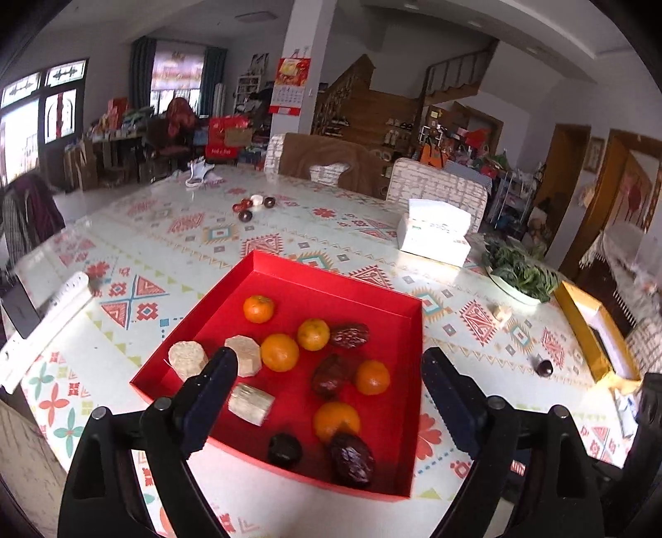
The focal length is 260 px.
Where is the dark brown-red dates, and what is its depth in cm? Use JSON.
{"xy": [350, 335], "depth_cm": 25.8}
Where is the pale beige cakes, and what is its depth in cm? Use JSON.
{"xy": [187, 359], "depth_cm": 18.7}
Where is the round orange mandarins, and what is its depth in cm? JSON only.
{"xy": [279, 352], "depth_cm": 21.6}
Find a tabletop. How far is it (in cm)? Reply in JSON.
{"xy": [174, 248], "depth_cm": 36.4}
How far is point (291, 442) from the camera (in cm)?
16.0
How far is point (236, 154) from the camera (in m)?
2.360
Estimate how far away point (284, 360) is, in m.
0.216
